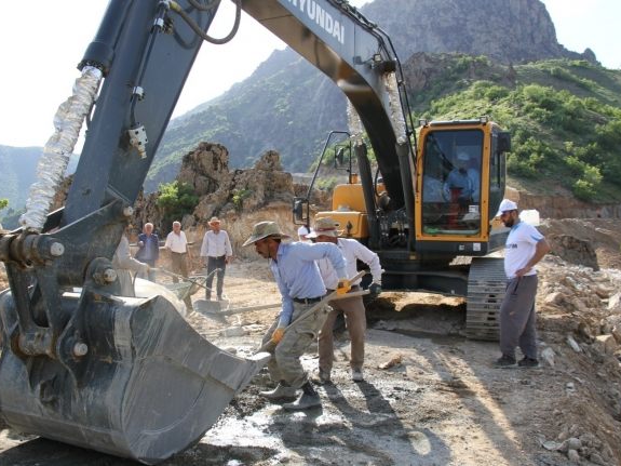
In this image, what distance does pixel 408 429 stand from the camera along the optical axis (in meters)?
5.19

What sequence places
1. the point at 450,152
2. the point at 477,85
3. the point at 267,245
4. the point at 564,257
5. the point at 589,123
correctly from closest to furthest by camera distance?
the point at 267,245 < the point at 450,152 < the point at 564,257 < the point at 589,123 < the point at 477,85

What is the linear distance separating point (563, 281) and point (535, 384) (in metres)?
6.55

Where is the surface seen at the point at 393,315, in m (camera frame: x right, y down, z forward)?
(1.20, 1.18, 9.79)

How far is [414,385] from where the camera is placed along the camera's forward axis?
6.40 meters

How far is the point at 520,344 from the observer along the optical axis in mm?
7205

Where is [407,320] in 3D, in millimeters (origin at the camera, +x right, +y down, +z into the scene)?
(1358, 1225, 9516)

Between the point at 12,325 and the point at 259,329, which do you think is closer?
the point at 12,325

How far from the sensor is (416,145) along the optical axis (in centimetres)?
893

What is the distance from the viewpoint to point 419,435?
16.7 feet

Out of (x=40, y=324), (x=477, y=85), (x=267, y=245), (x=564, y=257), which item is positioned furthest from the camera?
(x=477, y=85)

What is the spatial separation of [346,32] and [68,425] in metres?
5.30

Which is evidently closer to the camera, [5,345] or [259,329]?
[5,345]

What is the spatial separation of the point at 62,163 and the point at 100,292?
2.57ft

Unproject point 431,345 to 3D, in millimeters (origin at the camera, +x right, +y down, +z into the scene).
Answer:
(1448, 1346, 8159)

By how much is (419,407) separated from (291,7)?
145 inches

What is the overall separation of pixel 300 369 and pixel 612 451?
2545 mm

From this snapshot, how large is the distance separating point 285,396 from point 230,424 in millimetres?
733

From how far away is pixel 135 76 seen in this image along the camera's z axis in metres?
4.29

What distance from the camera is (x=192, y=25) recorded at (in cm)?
460

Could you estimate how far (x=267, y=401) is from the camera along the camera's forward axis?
18.7 ft

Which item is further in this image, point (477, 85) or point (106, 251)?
point (477, 85)

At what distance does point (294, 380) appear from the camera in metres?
5.43
